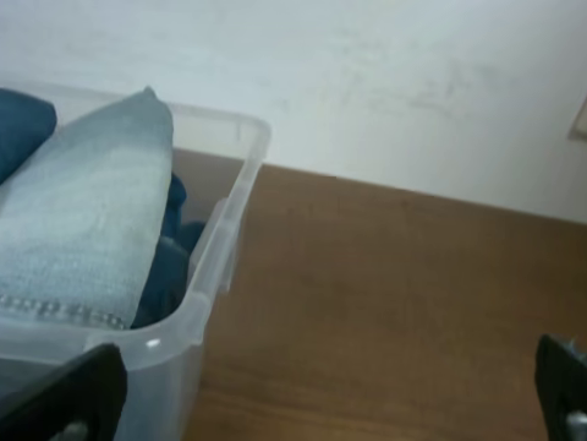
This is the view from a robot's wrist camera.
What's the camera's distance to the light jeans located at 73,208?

9.2in from the camera.

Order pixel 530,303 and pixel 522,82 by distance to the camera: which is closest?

Pixel 530,303 is nearer the lens.

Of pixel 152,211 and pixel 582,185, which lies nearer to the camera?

Pixel 152,211 is in front.

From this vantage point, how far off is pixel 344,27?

Somewhere near 21.2in.

